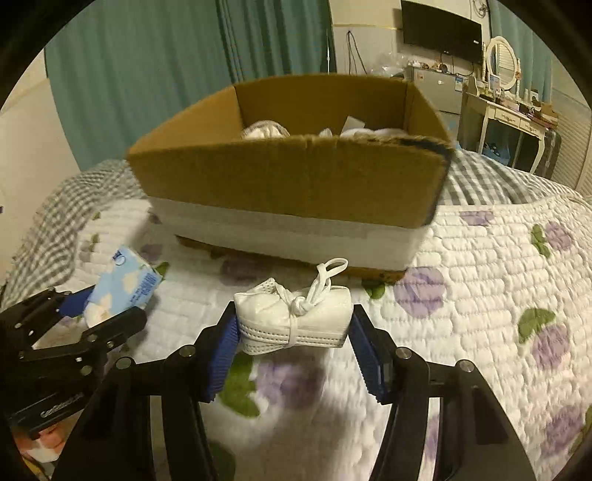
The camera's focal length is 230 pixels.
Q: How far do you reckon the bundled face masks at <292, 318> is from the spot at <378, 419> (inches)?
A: Approx. 3.4 in
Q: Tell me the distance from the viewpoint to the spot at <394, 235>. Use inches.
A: Approx. 4.6 in
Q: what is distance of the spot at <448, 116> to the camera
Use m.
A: Approx. 1.104 m
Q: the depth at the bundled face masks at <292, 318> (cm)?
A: Approx. 10.6 cm
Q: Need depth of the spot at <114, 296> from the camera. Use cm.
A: Approx. 12.1 cm
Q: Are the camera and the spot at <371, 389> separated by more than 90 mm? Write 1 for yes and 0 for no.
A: 0
